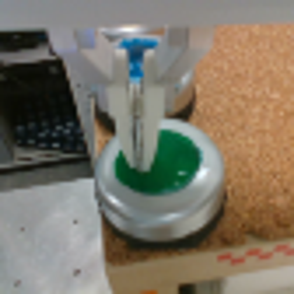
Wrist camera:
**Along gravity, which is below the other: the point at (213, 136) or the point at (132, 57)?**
The point at (213, 136).

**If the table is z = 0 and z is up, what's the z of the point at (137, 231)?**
0.8in.

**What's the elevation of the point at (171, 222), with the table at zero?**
1.1in.

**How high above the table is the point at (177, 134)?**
1.6in.

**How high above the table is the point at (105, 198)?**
1.2in.

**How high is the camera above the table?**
7.2in.

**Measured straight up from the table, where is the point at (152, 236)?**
0.7in.

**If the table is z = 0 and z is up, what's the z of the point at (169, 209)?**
1.3in.

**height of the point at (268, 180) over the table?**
0.0in.

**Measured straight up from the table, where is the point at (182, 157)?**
1.6in.

